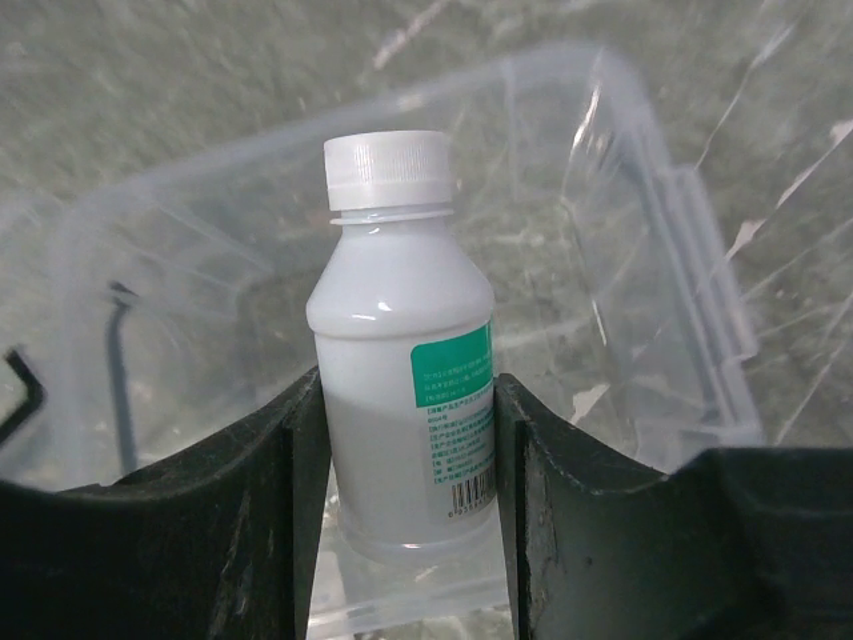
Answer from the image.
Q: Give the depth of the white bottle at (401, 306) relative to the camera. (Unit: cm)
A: About 11.0 cm.
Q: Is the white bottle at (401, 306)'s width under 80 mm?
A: Yep.
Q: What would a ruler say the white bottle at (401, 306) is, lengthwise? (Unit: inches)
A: About 3.9 in.
